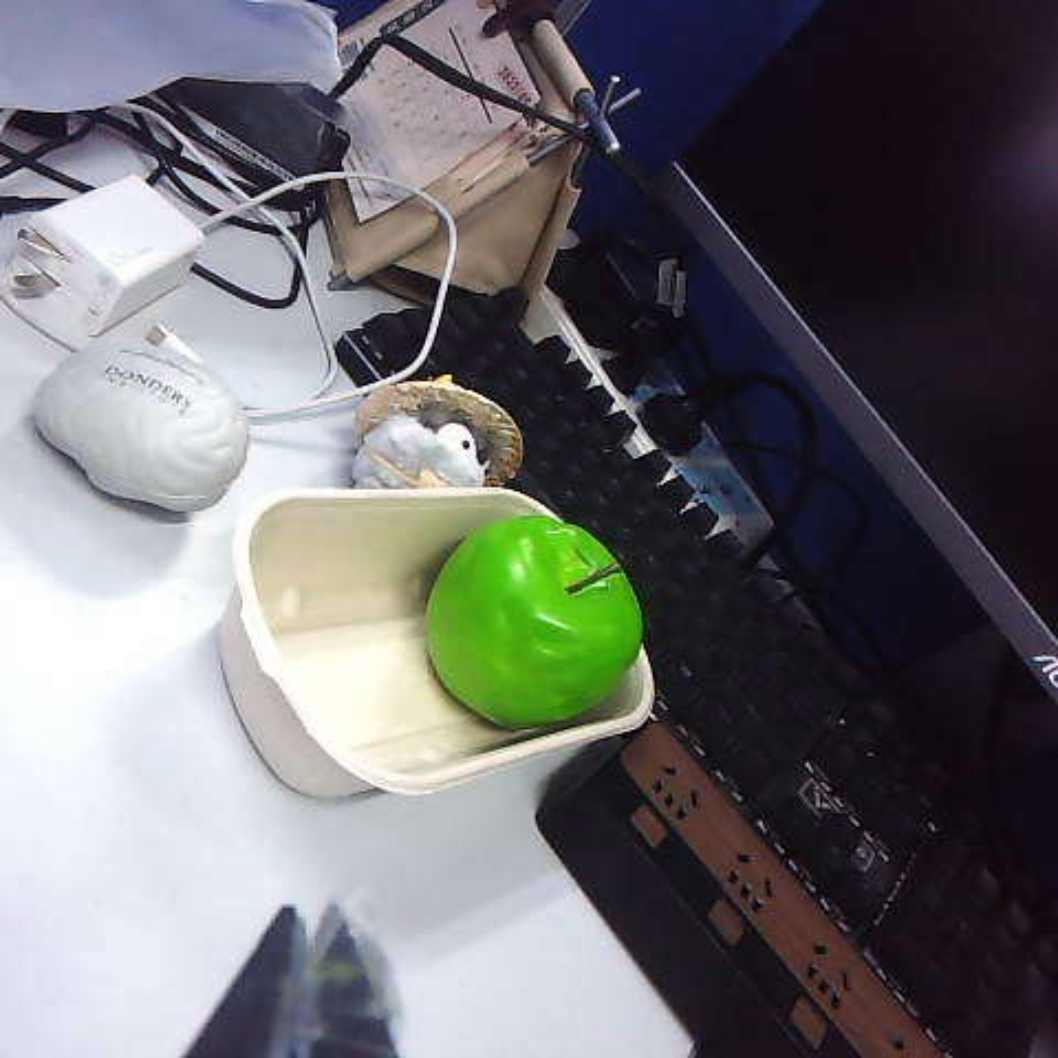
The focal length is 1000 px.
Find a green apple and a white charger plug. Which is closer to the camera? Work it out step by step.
Green apple: at (532, 607), depth ≈ 36.4 cm
White charger plug: at (115, 243), depth ≈ 40.2 cm
Compare the depths: 36.4 < 40.2
Closer to the camera: green apple
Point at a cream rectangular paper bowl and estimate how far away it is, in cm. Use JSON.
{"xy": [347, 710], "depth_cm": 36.8}
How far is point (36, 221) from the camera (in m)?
0.387
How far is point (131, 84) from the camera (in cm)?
44.0
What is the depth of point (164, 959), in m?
0.278
